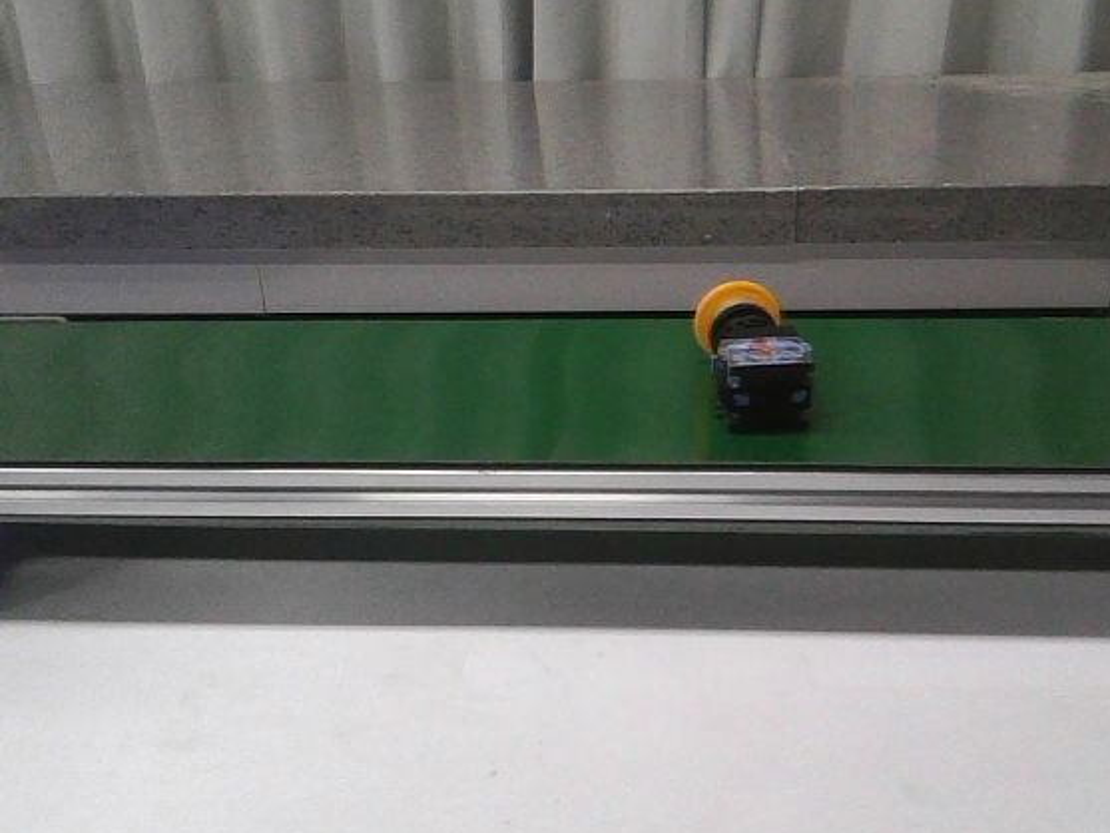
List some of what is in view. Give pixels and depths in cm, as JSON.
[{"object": "aluminium conveyor frame rail", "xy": [28, 493], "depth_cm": 37.6}, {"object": "grey stone countertop slab", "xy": [88, 164], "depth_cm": 130.0}, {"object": "grey cabinet front panel", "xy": [883, 285], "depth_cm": 68.0}, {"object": "white curtain", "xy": [74, 6], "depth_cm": 125.4}]
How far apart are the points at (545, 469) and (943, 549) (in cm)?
18.2
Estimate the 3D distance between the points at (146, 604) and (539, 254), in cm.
36.8
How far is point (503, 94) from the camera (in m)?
1.245
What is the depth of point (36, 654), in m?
0.370
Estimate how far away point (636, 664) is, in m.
0.360
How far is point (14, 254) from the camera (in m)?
0.695
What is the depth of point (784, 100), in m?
1.233
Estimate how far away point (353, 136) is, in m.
1.335
